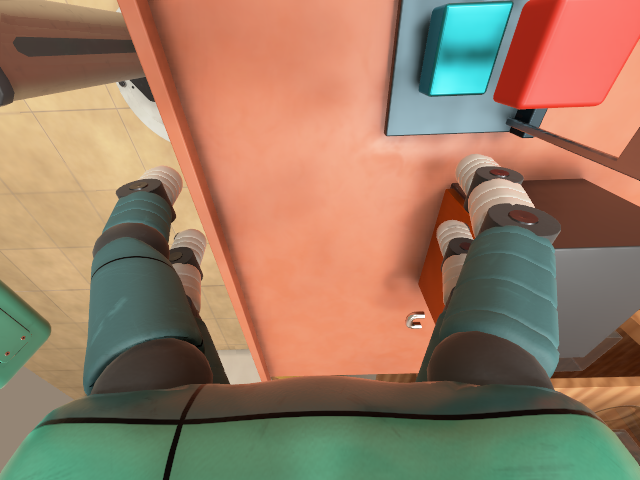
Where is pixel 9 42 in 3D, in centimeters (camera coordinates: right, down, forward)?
(-37.9, -24.1, 31.1)

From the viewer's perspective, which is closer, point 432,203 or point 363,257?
point 432,203

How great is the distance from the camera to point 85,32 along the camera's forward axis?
0.413 meters

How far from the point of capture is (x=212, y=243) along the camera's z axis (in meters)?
0.335

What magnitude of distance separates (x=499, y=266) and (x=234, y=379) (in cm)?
219.8

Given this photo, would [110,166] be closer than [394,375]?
Yes

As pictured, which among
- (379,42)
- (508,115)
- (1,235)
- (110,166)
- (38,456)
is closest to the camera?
(38,456)

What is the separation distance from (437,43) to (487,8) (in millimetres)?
36

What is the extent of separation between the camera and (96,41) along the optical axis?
0.433 m

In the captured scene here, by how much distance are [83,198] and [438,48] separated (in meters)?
1.612

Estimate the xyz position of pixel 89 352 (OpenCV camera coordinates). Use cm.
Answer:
(-4.1, 2.0, 4.6)

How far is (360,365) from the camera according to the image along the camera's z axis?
586mm

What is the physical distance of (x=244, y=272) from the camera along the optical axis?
403 mm

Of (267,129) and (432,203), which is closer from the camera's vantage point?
(267,129)

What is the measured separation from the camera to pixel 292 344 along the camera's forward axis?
20.88 inches

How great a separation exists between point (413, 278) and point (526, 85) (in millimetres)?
313

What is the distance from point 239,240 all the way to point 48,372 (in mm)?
3231

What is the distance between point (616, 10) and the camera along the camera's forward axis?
0.121m

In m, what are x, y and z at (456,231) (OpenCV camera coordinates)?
(0.071, -0.004, 0.132)

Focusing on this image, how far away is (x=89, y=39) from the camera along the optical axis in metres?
0.420

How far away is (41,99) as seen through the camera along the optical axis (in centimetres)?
97.5

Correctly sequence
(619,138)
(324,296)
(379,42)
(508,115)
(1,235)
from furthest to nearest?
(1,235) > (324,296) > (619,138) > (508,115) > (379,42)
